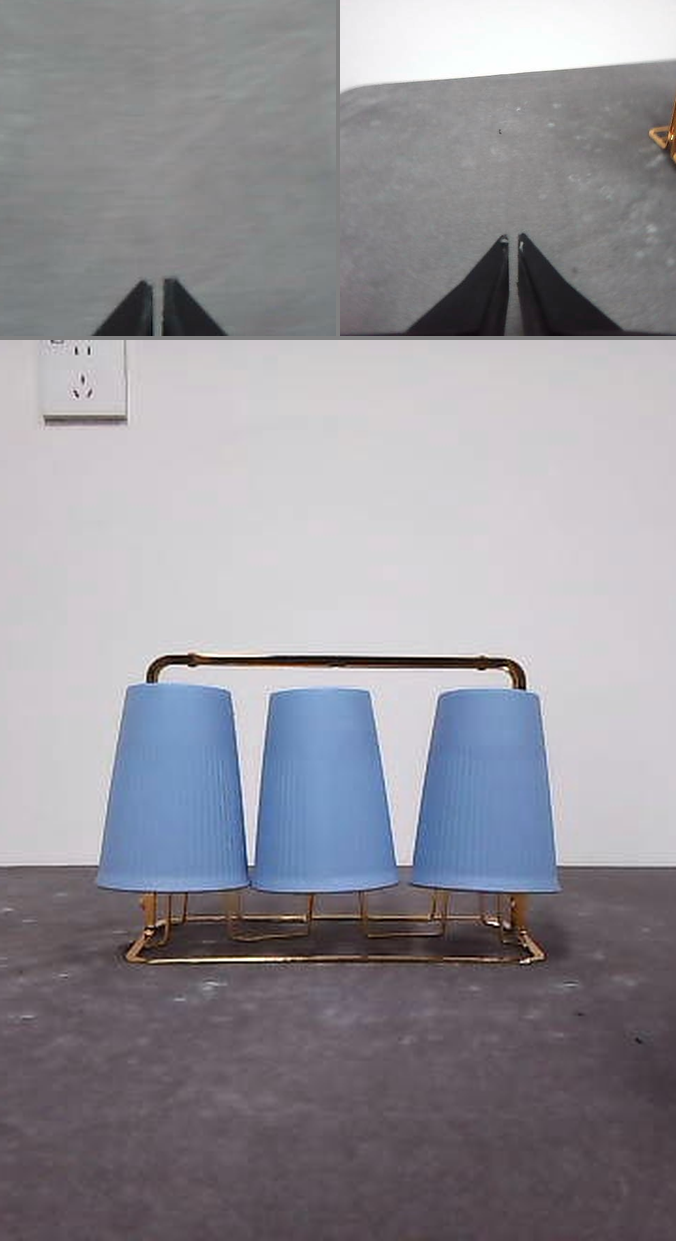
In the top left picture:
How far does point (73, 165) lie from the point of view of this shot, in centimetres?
Roughly 37.4 cm

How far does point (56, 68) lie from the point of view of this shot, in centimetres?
Roughly 50.0 cm

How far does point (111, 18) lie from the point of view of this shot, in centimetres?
Roughly 60.3 cm

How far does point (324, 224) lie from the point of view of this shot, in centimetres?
Roughly 32.3 cm

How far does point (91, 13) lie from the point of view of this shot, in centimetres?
Roughly 61.9 cm

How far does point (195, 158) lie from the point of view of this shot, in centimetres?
Roughly 38.1 cm

